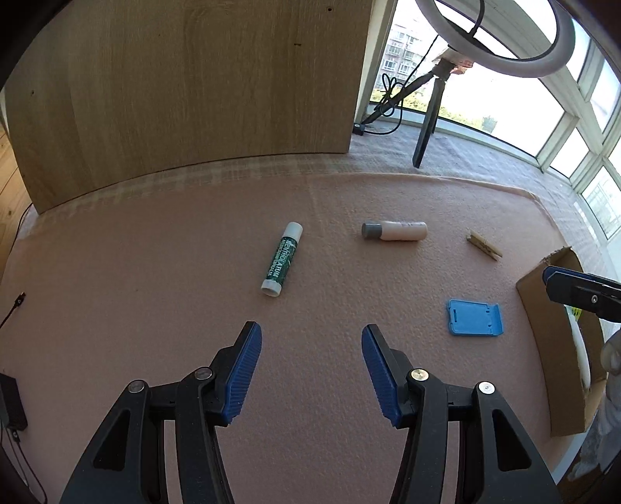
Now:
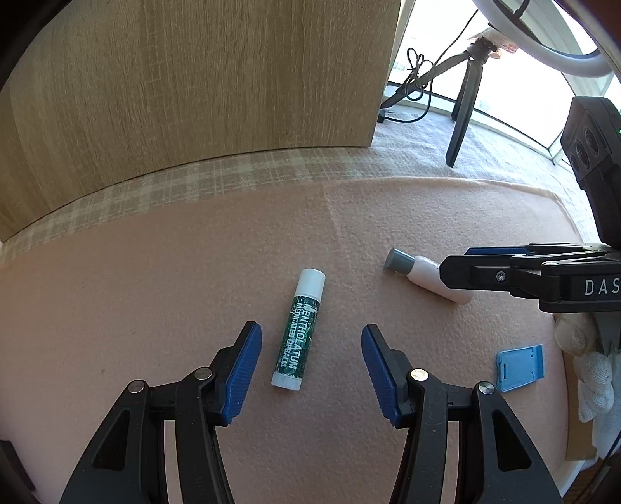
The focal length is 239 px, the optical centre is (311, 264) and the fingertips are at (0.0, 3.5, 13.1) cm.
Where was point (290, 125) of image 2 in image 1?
[287, 136]
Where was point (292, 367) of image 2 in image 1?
[274, 275]
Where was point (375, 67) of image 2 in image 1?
[348, 92]
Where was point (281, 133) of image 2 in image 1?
[281, 143]
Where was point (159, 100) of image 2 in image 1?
[196, 113]
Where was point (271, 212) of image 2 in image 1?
[270, 192]
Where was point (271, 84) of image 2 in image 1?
[274, 107]
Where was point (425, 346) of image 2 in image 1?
[376, 282]
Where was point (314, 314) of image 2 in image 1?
[292, 247]
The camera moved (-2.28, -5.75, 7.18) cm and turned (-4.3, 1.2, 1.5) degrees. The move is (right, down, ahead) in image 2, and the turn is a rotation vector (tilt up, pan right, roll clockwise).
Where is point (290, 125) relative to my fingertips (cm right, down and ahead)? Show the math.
Match in image 1: (287, 136)
Lens distortion: too large to triangulate
Depth by eye ~ 19.1 cm
Right of the camera ~ -1.9 cm
Down from the camera ~ -12.7 cm
From the fingertips = (right, down, depth) - fingertips = (-1.9, -12.7, 19.1) - (0.0, 3.5, 13.1) = (-1.9, -16.2, 6.0) cm
Between the fingers? no
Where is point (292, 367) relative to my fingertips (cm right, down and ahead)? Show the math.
Match in image 1: (274, 275)
Lens distortion: small
Without the rotation = (274, 275) rotated by (4.3, -1.2, -1.5) degrees = (269, 258)
Parallax in y = 258 - 367 = -109 px
Pixels from centre = 258 - 264 = -6 px
Depth = (focal length * move down - pixels from centre * move ahead) / parallax = (239 * (-5.75) - (-6) * 7.18) / (-109) = (-1374.25 - (-43.08)) / (-109) = -1331.17 / (-109) = 12.2 cm
Right of the camera ~ -1.1 cm
Down from the camera ~ 5.7 cm
From the fingertips = (right, down, depth) - fingertips = (-1.1, 5.7, 12.2) - (0.0, 3.5, 13.1) = (-1.1, 2.2, -0.9) cm
Between the fingers? no
